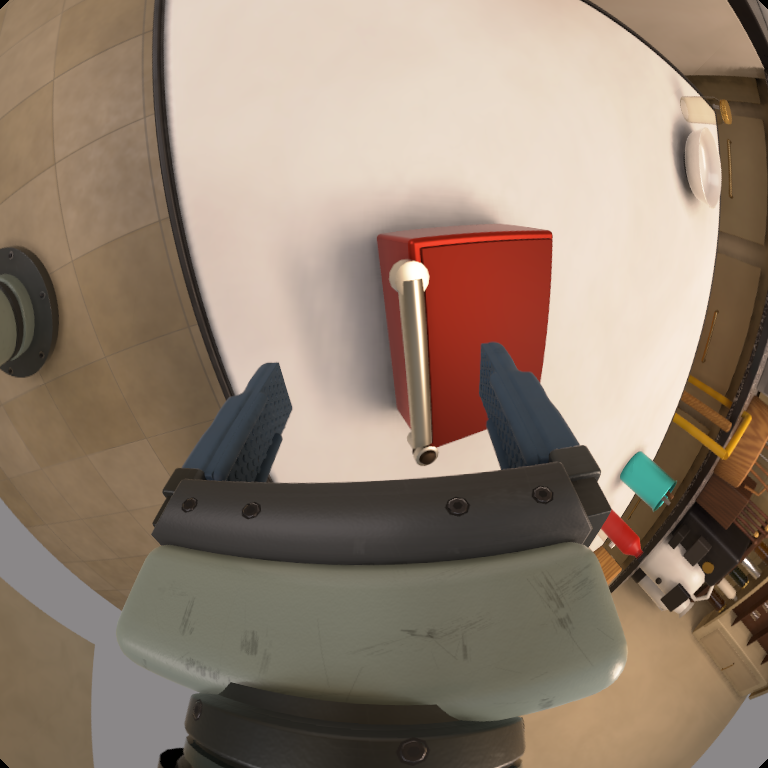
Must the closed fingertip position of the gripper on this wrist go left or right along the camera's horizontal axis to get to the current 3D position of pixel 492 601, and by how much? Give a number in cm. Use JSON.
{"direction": "right", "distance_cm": 1.8}

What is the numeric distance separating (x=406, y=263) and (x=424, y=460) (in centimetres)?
14.6

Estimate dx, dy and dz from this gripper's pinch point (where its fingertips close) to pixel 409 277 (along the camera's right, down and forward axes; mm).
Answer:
(16, -59, 27)

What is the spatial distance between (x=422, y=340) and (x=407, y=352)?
0.013 m

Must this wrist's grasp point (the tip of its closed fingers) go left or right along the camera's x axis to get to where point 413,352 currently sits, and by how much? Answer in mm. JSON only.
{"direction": "right", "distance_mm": 20}

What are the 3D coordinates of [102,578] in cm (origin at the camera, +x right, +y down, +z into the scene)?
(-179.4, 124.0, 122.9)

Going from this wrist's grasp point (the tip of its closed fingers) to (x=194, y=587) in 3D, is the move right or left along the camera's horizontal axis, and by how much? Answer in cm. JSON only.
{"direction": "left", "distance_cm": 3.4}

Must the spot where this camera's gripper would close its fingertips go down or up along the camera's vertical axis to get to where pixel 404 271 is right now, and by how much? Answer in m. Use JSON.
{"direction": "up", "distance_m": 0.062}

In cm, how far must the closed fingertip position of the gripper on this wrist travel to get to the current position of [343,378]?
15.7

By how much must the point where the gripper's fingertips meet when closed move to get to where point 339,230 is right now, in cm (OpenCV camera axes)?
(-3.4, -12.2, 8.7)

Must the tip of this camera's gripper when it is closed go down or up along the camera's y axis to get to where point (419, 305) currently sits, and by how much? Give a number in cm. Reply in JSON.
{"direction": "up", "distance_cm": 4.4}

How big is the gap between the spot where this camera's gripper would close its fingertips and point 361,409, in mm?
180

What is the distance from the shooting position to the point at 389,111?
0.658ft

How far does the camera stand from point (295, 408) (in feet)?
1.000

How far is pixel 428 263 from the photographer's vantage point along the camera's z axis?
197 millimetres

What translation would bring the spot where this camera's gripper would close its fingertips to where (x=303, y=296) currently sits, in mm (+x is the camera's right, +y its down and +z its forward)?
(-65, -70, 104)

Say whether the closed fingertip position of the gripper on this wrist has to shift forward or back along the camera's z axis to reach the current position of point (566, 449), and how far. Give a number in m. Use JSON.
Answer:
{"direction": "back", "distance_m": 0.077}

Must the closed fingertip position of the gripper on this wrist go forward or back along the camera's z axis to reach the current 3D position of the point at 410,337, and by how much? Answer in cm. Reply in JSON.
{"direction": "forward", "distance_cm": 4.5}

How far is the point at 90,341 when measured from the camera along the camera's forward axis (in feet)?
2.507
